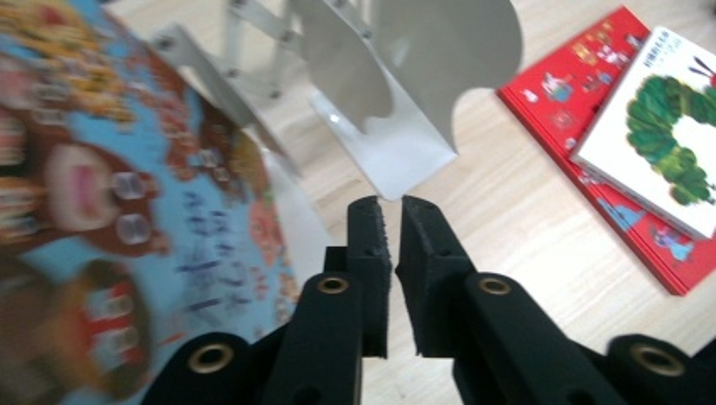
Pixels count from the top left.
Q1. Q: distance between the spot at (446, 117) and the spot at (600, 221)?
[1] 7 in [2] 4 in [3] 1 in [4] 2 in
A1. 1

Q2. How far does the camera sit from the spot at (561, 287)?
[1] 13 in [2] 22 in
A2. 1

Q3. how far away is the spot at (446, 117) from the camera in this shot
[1] 4 in [2] 2 in [3] 13 in [4] 7 in
A3. 3

Q4. The spot at (600, 221) or the spot at (249, 255), farther from camera?
[1] the spot at (600, 221) [2] the spot at (249, 255)
A4. 1

Q5. Tell me how far into the scene the spot at (615, 306) sits, measured from the camera.
[1] 8 in [2] 13 in [3] 5 in [4] 20 in
A5. 2

Q6. So how far away from us is the spot at (279, 178) in this picture?
[1] 8 in [2] 14 in [3] 4 in
A6. 2

Q7. How much distance lies between the spot at (561, 287) and the spot at (249, 255), point to point?
[1] 5 in [2] 11 in [3] 7 in [4] 15 in
A7. 2

